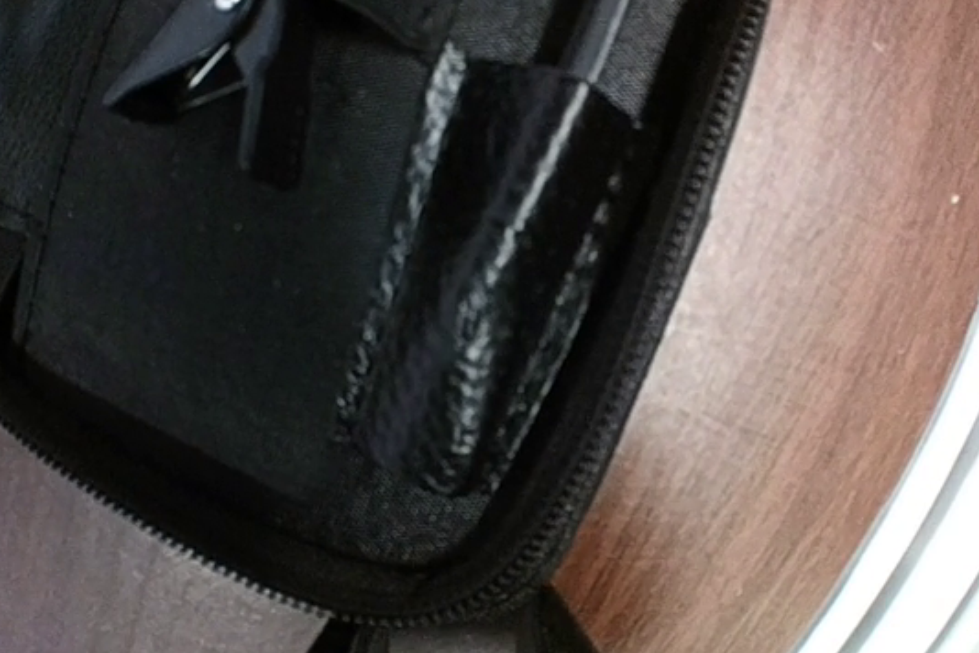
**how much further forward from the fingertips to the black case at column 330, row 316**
Depth-wise, along the approach, the black case lies in front of the fingers by 1 centimetre.

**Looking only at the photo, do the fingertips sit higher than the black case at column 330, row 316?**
No.

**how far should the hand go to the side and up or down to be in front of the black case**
For the TCP to aim directly at the black case, the required in-plane correction is 2 centimetres to the left and 5 centimetres up.

